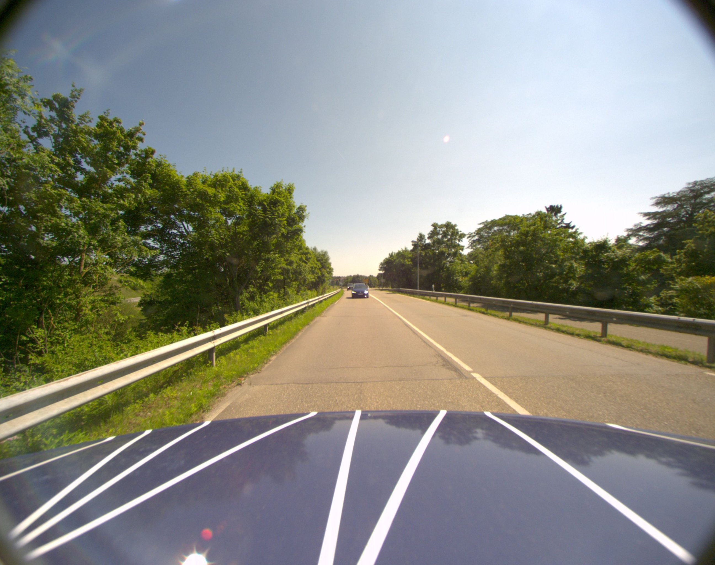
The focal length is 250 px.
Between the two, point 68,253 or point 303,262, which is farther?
point 303,262

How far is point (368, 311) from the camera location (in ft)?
47.0

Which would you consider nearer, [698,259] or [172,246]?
[172,246]

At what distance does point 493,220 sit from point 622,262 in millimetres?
61728

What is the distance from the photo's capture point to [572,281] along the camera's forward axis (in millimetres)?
13606

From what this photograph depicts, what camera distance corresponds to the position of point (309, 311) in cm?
1388

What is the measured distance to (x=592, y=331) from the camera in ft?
29.6

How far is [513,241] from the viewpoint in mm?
19291

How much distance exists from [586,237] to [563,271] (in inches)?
146

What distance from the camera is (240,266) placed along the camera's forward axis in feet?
58.7

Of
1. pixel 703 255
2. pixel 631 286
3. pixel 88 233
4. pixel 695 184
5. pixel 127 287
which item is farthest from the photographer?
pixel 695 184

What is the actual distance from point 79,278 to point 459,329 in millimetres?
11335

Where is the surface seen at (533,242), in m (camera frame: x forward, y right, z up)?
(16.90, 11.76, 2.89)

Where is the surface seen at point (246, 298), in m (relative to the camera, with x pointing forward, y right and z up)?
(18.70, -8.39, -0.99)

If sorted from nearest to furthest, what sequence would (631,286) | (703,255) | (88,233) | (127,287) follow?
(88,233) < (127,287) < (631,286) < (703,255)

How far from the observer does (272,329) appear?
8540 millimetres

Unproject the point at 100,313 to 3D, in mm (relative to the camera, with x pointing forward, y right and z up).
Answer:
(7148, -7358, -810)

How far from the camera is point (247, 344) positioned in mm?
6512

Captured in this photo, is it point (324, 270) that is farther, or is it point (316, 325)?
point (324, 270)

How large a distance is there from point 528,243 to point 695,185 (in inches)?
2003

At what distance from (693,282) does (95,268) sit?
25885mm

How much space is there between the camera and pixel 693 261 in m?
23.9

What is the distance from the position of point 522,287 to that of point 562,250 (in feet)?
11.2
